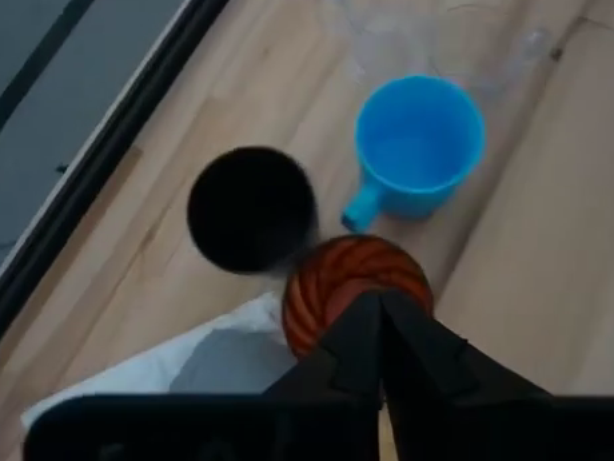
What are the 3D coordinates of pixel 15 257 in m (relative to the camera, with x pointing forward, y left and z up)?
(0.391, 0.250, -0.023)

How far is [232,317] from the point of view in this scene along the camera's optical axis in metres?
0.362

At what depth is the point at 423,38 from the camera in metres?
0.397

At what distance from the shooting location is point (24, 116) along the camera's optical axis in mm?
1453

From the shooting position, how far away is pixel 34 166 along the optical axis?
1417 mm

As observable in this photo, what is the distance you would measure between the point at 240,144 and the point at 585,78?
0.294 meters

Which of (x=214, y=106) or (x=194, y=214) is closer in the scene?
(x=194, y=214)

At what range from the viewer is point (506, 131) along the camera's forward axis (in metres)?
0.369

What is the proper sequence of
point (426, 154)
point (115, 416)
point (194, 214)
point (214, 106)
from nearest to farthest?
point (115, 416)
point (194, 214)
point (426, 154)
point (214, 106)

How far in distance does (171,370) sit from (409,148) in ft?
0.885

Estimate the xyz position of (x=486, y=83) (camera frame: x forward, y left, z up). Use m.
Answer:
(0.380, -0.163, 0.133)

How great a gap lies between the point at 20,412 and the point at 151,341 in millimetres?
123

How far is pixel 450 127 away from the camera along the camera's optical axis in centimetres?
32.6

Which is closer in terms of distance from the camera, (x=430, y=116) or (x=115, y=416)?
(x=115, y=416)

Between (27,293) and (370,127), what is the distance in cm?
33.0

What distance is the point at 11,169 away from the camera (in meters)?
1.424

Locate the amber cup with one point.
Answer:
[354, 290]

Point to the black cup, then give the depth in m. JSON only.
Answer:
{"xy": [251, 206], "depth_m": 0.299}

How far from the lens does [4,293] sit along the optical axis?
392mm
